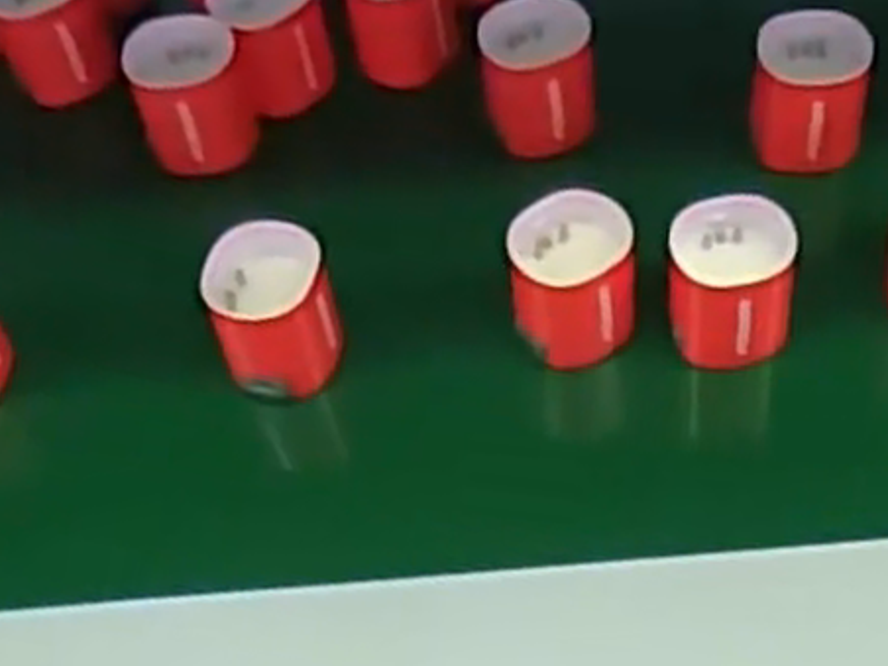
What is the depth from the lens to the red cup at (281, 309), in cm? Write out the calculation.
Opposite edges: (273, 218), (273, 398)
Real size across the view: about 4.5 cm
Size in pixels = 398 - 218 = 180 px
Focal length: about 1570 px
Depth = focal length * real size / size in pixels = 1570 * 4.5 / 180 = 39.2 cm
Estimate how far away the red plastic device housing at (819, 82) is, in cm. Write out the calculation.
Opposite edges: (810, 9), (810, 175)
Real size across the view: about 4.6 cm
Size in pixels = 175 - 9 = 166 px
Depth = focal length * real size / size in pixels = 1570 * 4.6 / 166 = 43.5 cm
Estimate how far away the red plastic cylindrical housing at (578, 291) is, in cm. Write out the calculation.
Opposite edges: (570, 188), (570, 372)
Real size across the view: about 4.6 cm
Size in pixels = 372 - 188 = 184 px
Depth = focal length * real size / size in pixels = 1570 * 4.6 / 184 = 39.2 cm
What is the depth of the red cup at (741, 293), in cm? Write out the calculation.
Opposite edges: (732, 193), (732, 371)
Real size across the view: about 4.5 cm
Size in pixels = 371 - 193 = 178 px
Depth = focal length * real size / size in pixels = 1570 * 4.5 / 178 = 39.7 cm
